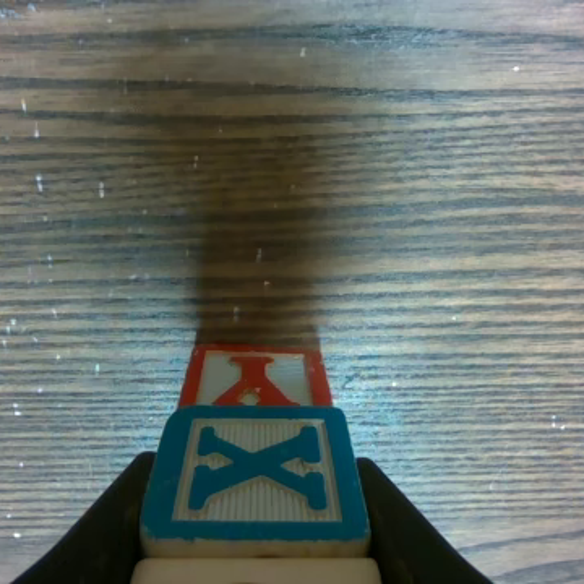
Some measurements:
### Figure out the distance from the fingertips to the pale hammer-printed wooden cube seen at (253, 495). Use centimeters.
2.4

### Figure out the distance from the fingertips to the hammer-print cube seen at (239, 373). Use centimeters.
2.4

